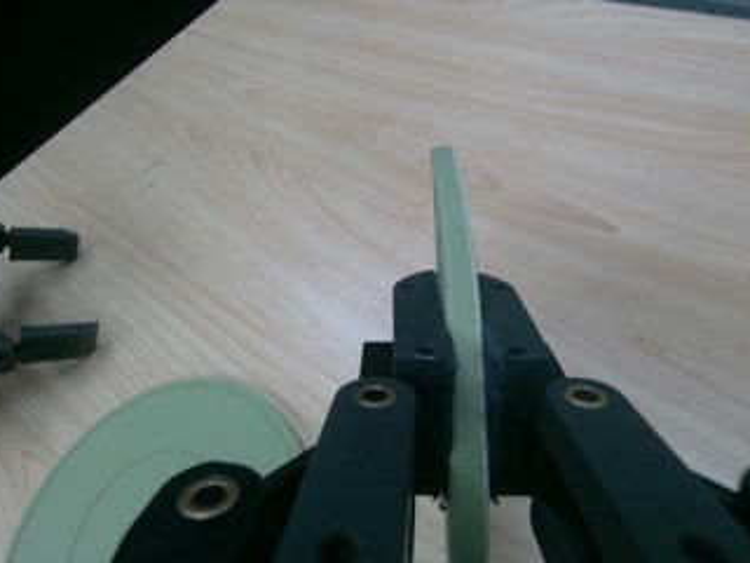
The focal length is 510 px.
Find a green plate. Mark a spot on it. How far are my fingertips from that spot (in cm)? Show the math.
Where the fingertips would meet: pixel (444, 310), depth ≈ 11.2 cm
Green plate: pixel (200, 421), depth ≈ 25.6 cm
Forward = object depth - fingertip depth = 25.6 - 11.2 = 14.4 cm
Right of the fingertips ≈ -11.2 cm
Down from the fingertips ≈ 6.4 cm
Total distance = √(forward² + right² + down²) = √(14.4² + (-11.2)² + 6.4²) = 19.3 cm
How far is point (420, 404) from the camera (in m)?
0.078
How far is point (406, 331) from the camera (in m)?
0.085
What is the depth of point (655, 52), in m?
0.328
